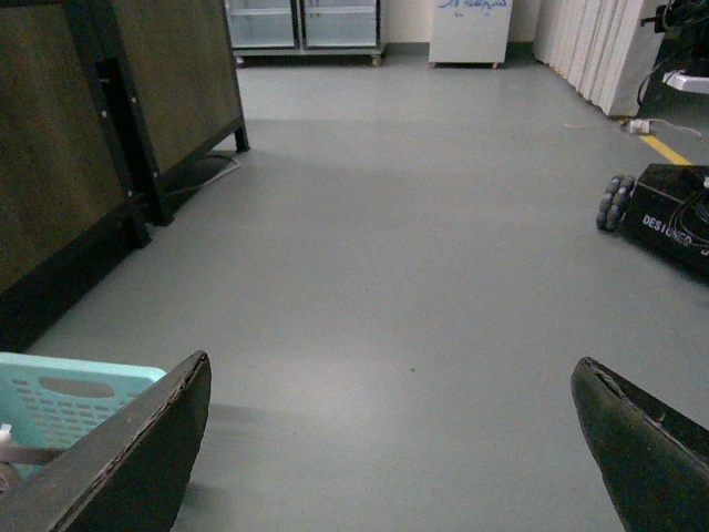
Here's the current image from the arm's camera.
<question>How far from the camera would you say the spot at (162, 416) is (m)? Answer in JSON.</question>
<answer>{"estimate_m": 0.077}</answer>
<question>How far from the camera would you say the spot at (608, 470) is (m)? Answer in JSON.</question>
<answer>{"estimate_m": 0.087}</answer>
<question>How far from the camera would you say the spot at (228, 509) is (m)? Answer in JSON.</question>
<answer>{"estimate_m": 0.614}</answer>
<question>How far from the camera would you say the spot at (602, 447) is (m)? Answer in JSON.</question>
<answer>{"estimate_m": 0.088}</answer>
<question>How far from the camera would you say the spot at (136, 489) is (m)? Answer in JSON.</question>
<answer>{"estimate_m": 0.071}</answer>
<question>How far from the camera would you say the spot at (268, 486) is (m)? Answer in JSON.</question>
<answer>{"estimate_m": 0.641}</answer>
